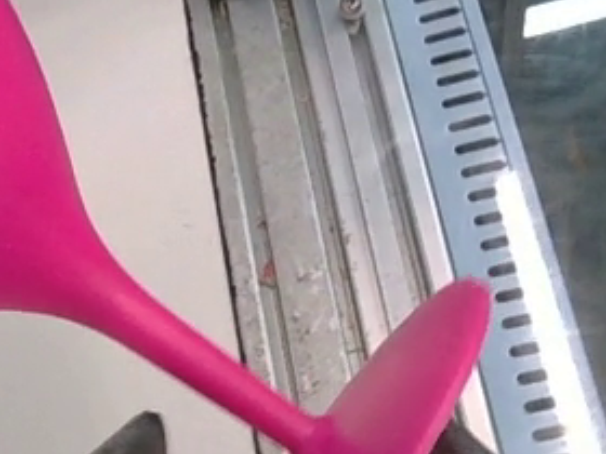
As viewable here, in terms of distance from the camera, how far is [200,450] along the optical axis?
32.6cm

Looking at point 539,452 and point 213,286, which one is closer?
point 539,452

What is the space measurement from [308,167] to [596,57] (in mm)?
129

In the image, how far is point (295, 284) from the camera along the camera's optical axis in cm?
34.7

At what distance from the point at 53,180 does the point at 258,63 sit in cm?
27.7

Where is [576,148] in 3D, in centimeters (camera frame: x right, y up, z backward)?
(11.1, 3.1, -34.8)

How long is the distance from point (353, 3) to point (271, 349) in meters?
0.16

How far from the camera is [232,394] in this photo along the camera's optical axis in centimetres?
13.4

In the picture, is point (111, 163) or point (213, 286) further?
point (111, 163)

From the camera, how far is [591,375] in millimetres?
309

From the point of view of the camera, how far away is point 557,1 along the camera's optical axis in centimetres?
37.8

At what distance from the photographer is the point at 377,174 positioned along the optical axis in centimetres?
35.8

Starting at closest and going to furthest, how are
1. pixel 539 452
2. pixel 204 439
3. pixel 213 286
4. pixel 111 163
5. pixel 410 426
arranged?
pixel 410 426, pixel 539 452, pixel 204 439, pixel 213 286, pixel 111 163

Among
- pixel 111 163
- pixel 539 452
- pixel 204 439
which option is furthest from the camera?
pixel 111 163

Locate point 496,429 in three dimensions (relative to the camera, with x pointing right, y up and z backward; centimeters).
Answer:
(7.2, -7.6, -30.8)

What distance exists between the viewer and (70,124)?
402mm

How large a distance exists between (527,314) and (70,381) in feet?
0.62

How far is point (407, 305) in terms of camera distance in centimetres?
33.4

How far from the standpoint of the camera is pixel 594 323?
31.7cm

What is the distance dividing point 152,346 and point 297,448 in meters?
0.03

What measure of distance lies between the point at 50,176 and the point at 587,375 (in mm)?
241

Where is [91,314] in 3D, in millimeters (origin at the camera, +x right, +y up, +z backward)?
(-33, -14, -130)

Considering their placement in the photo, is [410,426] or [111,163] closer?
[410,426]
